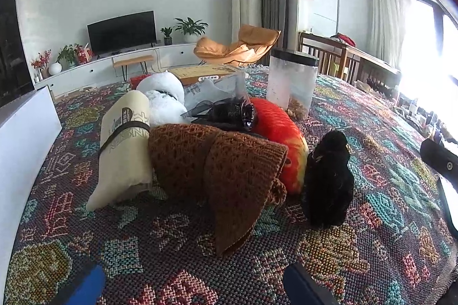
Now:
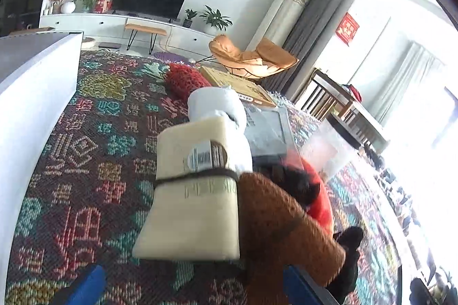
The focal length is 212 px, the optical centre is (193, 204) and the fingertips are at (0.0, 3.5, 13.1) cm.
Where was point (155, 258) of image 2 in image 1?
[97, 204]
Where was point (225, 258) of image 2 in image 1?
[132, 183]
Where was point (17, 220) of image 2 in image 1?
[22, 215]
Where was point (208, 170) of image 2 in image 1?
[119, 128]
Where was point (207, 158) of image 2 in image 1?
[120, 121]
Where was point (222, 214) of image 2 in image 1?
[128, 151]
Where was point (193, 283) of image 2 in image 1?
[136, 223]
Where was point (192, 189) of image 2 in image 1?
[112, 146]
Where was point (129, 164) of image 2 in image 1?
[96, 158]
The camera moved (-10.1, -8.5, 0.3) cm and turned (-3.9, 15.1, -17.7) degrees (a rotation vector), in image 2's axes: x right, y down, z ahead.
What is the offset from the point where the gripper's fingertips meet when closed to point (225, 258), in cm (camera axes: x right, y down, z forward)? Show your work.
Match in image 1: (132, 183)
Lens distortion: small
With the camera's turn undone = (132, 183) rotated by (3.9, -15.1, 17.7) degrees = (78, 136)
Parallax in x = 78 - 225 = -147 px
Pixels from centre = 78 - 193 = -115 px
Depth = (focal length * move right - pixels from centre * move ahead) / parallax = (212 * (-10.1) - (-115) * 0.3) / (-147) = (-2141.2 - (-34.5)) / (-147) = -2106.7 / (-147) = 14.3 cm
Right of the camera: about 2.3 cm
Down from the camera: about 3.8 cm
From the fingertips = (right, down, depth) - fingertips = (2.3, 3.8, 14.3) - (0.0, 3.5, 13.1) = (2.3, 0.3, 1.2) cm
Between the fingers? maybe
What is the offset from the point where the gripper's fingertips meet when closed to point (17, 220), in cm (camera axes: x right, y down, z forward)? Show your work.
Match in image 1: (22, 215)
Lens distortion: too large to triangulate
Depth by eye: about 13.6 cm
Right of the camera: about -15.2 cm
Down from the camera: about 1.5 cm
From the fingertips = (right, down, depth) - fingertips = (-15.2, 1.5, 13.6) - (0.0, 3.5, 13.1) = (-15.2, -2.0, 0.5) cm
Between the fingers? no
